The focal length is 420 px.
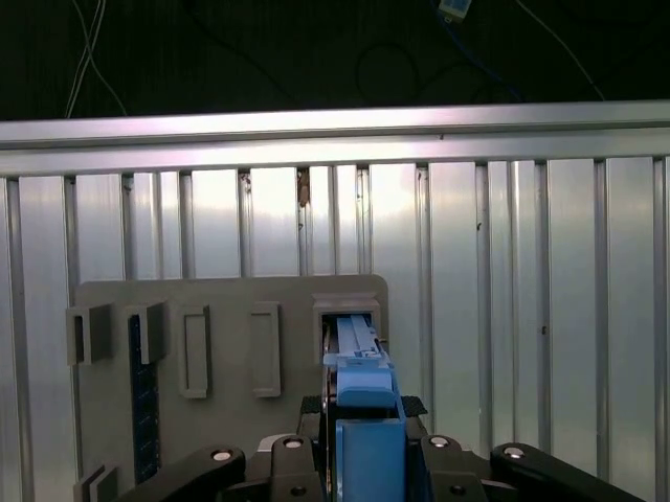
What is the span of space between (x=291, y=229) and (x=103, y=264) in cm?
13.2

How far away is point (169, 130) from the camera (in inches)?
10.98

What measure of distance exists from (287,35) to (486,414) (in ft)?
3.538

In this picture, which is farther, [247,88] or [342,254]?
[247,88]

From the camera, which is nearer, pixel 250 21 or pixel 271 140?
pixel 271 140

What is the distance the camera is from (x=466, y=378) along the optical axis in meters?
0.282

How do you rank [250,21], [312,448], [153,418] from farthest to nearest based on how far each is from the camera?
[250,21] → [153,418] → [312,448]

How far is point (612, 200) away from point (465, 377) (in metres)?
0.155

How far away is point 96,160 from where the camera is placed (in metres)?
0.281

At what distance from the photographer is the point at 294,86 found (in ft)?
3.575

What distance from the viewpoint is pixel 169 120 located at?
27.9 centimetres

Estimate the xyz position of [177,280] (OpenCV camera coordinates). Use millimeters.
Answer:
(-102, 17, 274)

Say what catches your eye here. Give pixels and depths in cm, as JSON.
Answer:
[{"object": "blue side rail", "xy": [365, 382], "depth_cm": 13.2}]

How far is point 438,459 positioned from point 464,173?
21.2 cm

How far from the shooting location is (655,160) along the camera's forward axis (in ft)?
0.913

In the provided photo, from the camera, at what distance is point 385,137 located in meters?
0.279

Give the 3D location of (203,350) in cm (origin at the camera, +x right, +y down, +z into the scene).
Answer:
(-8.3, 6.1, 26.7)

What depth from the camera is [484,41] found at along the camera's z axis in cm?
108.0
